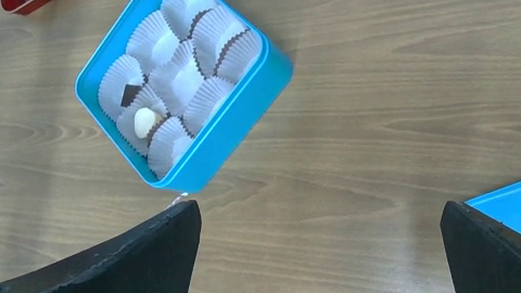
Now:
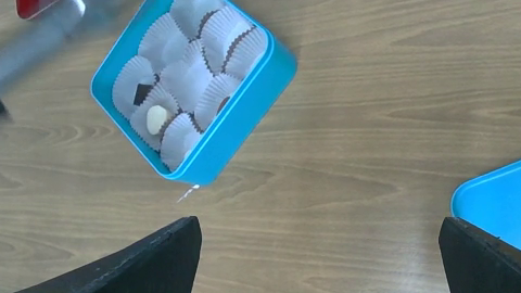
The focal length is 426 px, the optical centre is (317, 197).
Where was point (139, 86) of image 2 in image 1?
[127, 86]
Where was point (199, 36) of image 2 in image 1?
[190, 36]
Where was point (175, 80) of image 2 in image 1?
[164, 82]
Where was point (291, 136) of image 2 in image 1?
[285, 144]
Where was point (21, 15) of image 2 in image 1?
[6, 8]
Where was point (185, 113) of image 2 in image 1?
[174, 117]
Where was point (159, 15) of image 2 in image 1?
[148, 13]
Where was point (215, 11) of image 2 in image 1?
[208, 10]
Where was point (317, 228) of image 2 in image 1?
[310, 242]
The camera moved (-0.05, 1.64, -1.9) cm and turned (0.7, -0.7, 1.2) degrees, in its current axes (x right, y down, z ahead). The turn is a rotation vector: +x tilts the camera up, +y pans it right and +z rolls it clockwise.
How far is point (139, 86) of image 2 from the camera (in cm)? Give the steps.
Match in image 1: (127, 86)
Lens distortion: small
With the camera's turn undone = (127, 86) rotated by (-0.7, 0.7, -1.2) degrees = (132, 96)
Shift in y = 96 - 86 = 10 px
Pixels from centre = 96 - 197 = -101 px
Depth = (focal length × move down - pixels from centre × move ahead) / shift = (426 × 1.64 - (-101) × (-1.9)) / 10 = (698.64 - 191.9) / 10 = 506.74 / 10 = 50.7 cm
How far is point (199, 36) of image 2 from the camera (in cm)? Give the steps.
Match in image 1: (190, 36)
Lens distortion: small
With the camera's turn undone = (190, 36) rotated by (-0.7, 0.7, -1.2) degrees = (193, 45)
Shift in y = 45 - 36 = 9 px, too small to triangulate
Depth ≈ 47.6 cm
